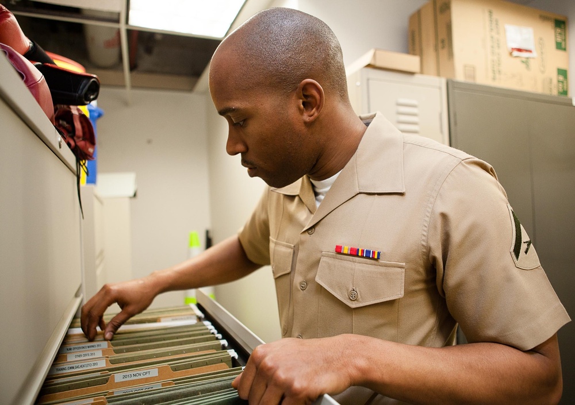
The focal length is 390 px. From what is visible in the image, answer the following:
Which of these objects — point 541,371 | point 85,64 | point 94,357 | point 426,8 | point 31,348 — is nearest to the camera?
point 31,348

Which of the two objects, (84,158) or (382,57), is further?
(382,57)

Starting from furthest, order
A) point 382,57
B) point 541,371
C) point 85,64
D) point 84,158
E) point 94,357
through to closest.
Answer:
point 85,64 → point 382,57 → point 84,158 → point 94,357 → point 541,371

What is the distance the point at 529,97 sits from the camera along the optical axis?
1.86m

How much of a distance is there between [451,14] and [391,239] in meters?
1.50

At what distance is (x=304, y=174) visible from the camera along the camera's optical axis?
95 centimetres

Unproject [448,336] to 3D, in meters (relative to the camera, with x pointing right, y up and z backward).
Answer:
(0.35, -0.29, -0.84)

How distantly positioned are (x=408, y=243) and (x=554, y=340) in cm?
30

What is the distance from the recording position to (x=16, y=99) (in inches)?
18.5

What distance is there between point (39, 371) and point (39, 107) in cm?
40

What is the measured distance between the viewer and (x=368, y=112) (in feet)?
5.12

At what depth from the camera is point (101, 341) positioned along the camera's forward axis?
34.4 inches

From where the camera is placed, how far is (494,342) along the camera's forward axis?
683mm

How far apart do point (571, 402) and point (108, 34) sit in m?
3.25

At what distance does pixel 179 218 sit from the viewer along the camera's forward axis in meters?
3.50

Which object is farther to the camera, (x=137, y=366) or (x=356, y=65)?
(x=356, y=65)

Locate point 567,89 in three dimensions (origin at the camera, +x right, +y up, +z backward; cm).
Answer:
(152, 62, -211)

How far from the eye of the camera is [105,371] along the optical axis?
69cm

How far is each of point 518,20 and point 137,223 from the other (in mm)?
3026

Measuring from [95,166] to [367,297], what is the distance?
1543 mm

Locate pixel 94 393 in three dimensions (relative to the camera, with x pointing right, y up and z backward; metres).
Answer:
(-0.30, -0.30, -0.61)

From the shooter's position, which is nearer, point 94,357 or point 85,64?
point 94,357

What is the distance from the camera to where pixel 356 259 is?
835 mm
